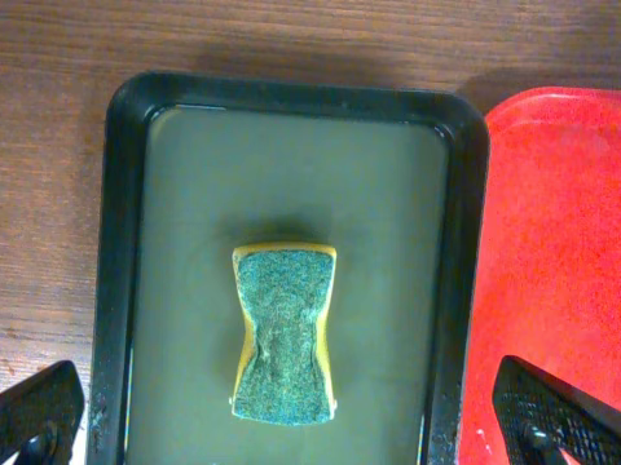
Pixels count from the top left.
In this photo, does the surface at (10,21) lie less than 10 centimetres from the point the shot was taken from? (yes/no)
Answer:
no
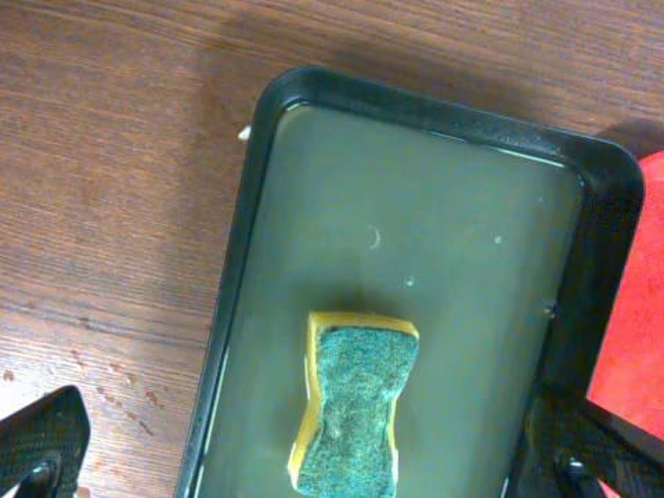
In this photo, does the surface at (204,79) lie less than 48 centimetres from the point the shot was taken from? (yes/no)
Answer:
yes
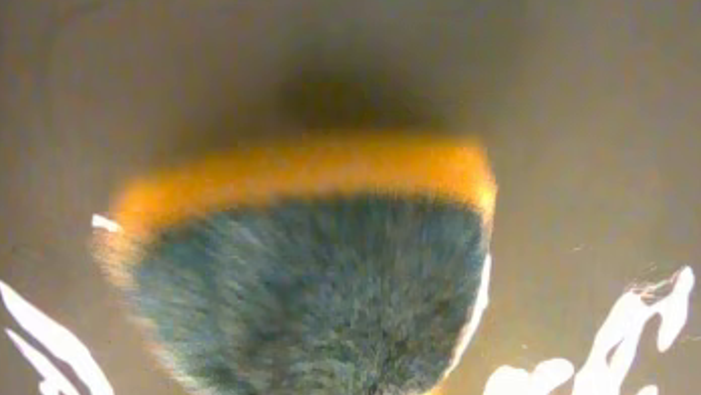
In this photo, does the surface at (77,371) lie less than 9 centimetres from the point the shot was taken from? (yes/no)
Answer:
no
